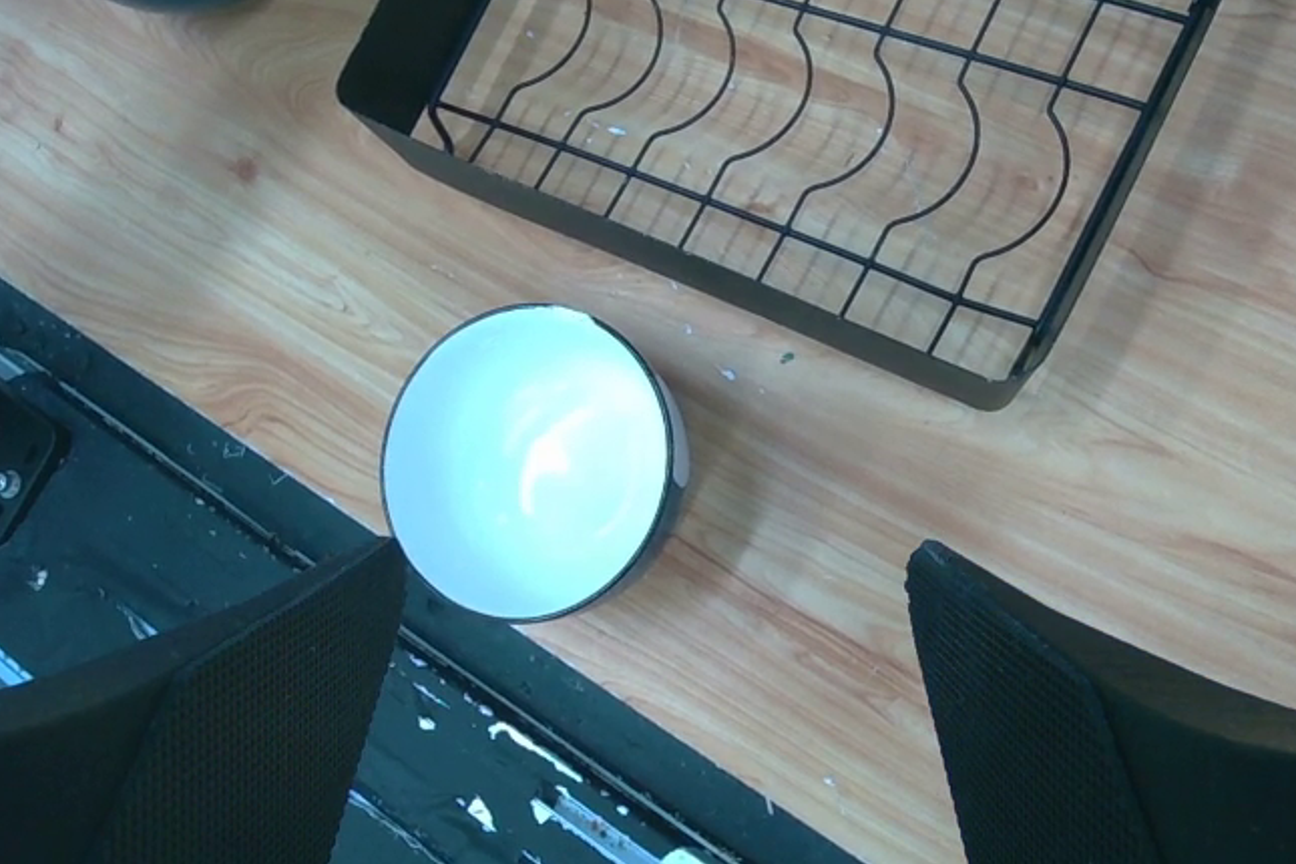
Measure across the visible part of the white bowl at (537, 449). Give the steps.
Actual size ≈ 11.2 cm
Edges: (453, 333), (608, 591)
Size in the image = √((608 − 453)² + (591 − 333)²) = 301 px
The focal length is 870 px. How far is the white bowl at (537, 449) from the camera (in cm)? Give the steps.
Depth = focal length × actual size / size in the image = 870 × 11.2 / 301 = 32.4 cm
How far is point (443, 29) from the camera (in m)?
0.374
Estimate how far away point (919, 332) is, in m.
0.339
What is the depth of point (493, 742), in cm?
36.3
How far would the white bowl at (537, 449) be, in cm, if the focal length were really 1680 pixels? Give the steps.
Depth = focal length × actual size / size in the image = 1680 × 11.2 / 301 = 62.5 cm
